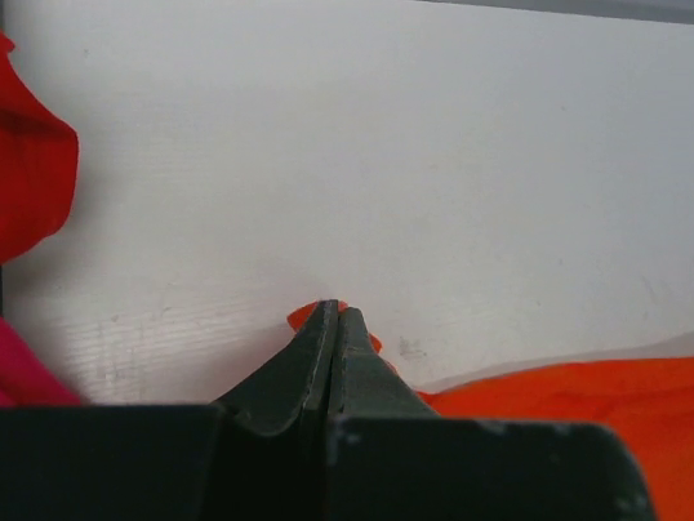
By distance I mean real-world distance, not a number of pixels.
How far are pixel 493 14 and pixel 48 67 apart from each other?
0.32 meters

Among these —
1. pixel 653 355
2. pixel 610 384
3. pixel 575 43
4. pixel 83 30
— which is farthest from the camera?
pixel 575 43

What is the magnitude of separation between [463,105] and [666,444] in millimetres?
282

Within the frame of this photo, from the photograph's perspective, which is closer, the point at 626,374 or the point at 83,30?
the point at 83,30

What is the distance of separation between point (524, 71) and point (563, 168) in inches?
3.32

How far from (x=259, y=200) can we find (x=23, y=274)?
0.427 feet

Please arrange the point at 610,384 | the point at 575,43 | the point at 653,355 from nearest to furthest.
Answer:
the point at 610,384 < the point at 653,355 < the point at 575,43

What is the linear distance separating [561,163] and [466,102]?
0.298 feet

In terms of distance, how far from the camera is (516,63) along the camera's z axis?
401 millimetres

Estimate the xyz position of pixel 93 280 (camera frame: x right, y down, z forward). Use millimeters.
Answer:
(-134, 11, 270)

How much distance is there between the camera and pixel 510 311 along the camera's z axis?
347 millimetres

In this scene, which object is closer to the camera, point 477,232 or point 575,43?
point 477,232

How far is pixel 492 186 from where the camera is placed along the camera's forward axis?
1.200 ft

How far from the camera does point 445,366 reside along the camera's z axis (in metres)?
0.32

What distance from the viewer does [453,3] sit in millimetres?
395

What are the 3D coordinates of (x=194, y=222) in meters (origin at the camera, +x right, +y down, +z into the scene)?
(-0.088, -0.022, 0.293)

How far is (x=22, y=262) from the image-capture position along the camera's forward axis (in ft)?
0.86

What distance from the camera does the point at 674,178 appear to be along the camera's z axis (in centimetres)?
42.9

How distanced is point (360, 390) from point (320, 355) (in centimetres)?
1.9

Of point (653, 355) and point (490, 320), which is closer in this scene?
point (490, 320)

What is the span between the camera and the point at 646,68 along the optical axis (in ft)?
1.48

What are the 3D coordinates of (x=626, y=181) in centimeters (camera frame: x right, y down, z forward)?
(23.0, -6.5, 41.0)

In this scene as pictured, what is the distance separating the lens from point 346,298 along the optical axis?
31.2 centimetres
